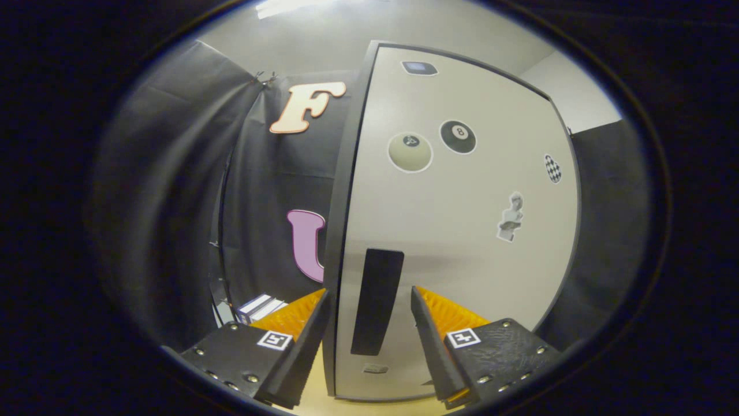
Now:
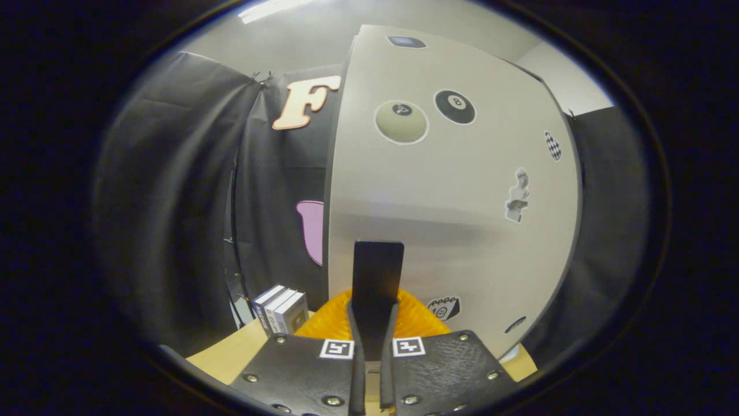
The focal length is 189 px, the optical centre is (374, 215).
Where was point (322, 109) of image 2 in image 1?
[322, 116]
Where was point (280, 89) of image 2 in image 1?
[282, 91]
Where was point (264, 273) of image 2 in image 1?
[250, 280]
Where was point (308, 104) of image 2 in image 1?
[308, 109]
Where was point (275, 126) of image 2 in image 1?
[272, 129]
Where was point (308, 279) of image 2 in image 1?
[296, 291]
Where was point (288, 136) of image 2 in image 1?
[285, 140]
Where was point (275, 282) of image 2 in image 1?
[260, 291]
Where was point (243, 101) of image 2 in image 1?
[243, 101]
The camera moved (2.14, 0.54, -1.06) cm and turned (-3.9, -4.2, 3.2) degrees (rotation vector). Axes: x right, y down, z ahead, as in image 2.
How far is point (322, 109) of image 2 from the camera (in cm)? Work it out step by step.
In image 1: (322, 116)
Lens distortion: too large to triangulate
Depth ≈ 62.1 cm
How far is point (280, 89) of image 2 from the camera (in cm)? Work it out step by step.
In image 1: (282, 91)
Lens distortion: too large to triangulate
Depth ≈ 65.4 cm
